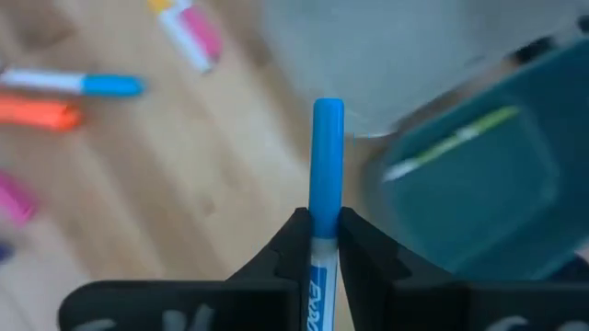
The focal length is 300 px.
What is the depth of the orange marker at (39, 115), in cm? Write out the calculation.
Physical size: about 1.8 cm
Edges: (38, 126), (41, 99)
Apparent size = sqrt((41 - 38)^2 + (126 - 99)^2) = 27 px
Depth = focal length * physical size / apparent size = 300 * 1.8 / 27 = 20.0 cm
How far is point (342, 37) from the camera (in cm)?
24.1
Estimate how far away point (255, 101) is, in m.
0.23
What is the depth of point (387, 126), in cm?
24.4
